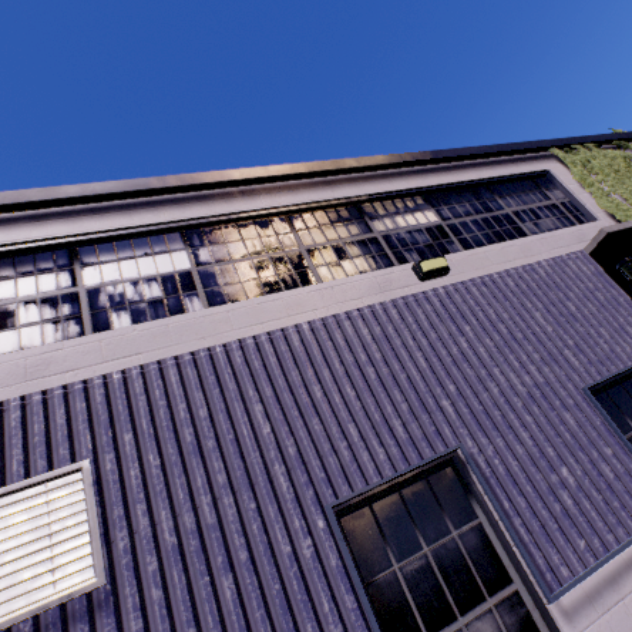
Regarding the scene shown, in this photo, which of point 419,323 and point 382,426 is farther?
point 419,323

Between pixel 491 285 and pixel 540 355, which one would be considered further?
pixel 491 285

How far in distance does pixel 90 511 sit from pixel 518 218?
7.18m

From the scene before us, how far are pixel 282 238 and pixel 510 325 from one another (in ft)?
11.0

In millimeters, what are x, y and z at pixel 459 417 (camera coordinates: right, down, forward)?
(1607, 1114, 4993)

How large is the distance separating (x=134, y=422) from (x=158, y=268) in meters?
2.04

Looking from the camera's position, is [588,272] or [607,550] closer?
[607,550]

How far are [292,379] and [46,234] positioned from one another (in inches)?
135

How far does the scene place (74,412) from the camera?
4542 millimetres

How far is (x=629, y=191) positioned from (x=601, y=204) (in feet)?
3.24

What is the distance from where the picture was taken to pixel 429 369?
5310mm

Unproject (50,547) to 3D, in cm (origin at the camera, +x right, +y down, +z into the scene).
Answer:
(-201, 176, 390)

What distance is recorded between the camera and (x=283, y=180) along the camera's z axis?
6.93 meters

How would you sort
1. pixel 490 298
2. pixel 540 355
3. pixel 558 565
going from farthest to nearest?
1. pixel 490 298
2. pixel 540 355
3. pixel 558 565

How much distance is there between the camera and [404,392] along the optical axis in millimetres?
5092

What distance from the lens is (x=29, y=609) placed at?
366cm

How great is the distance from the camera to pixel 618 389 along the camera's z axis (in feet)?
18.7

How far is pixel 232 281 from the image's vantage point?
231 inches

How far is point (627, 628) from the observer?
13.1 feet

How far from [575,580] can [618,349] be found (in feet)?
10.5

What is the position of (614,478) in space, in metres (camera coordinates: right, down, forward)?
(3.29, 1.78, 4.80)

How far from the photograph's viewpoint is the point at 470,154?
26.2ft

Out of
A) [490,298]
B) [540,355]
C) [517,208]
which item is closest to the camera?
[540,355]
